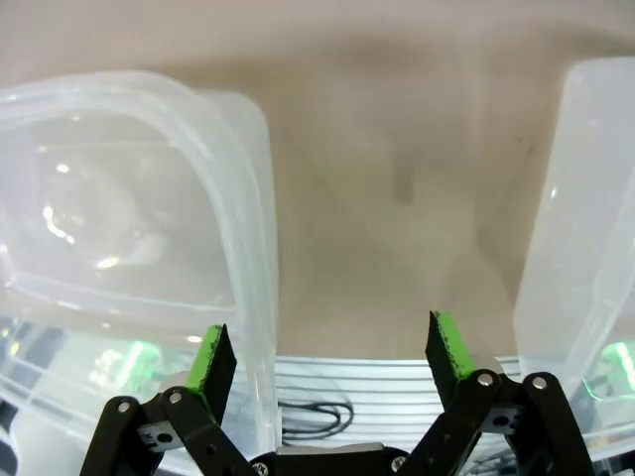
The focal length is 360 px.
How far is the point at (x=573, y=454) away from the point at (x=414, y=195) in metres? 0.136 m
Please tell me whether the point at (x=412, y=294) or the point at (x=414, y=195) is farther from the camera. the point at (x=412, y=294)
I need to know if the point at (x=573, y=454) is closer than 0.14 m to the camera. yes
What depth does the camera see the point at (x=193, y=146) at in metres? 0.172 m
Tell which is farther away: the point at (x=384, y=265) or the point at (x=55, y=258). the point at (x=55, y=258)
From the viewpoint of this shot, is the point at (x=517, y=318) under 0.15 m away? no
Find the real distance, not the image one, between the point at (x=55, y=258) and the point at (x=517, y=318). (Unit: metres) 0.338 m
